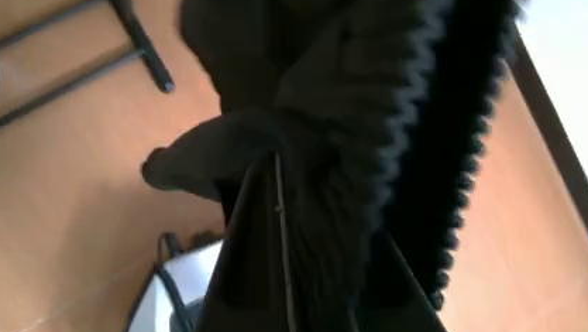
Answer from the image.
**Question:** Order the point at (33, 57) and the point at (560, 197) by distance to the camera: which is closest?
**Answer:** the point at (33, 57)

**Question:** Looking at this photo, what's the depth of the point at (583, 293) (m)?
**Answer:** 1.641 m

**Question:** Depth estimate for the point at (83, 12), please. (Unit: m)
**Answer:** 1.147 m

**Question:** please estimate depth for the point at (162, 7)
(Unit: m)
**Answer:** 1.219 m

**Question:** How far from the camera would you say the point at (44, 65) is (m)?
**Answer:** 1.104 m

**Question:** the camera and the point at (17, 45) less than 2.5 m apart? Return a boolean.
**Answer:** true

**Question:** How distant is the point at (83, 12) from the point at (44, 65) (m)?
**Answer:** 0.169 m

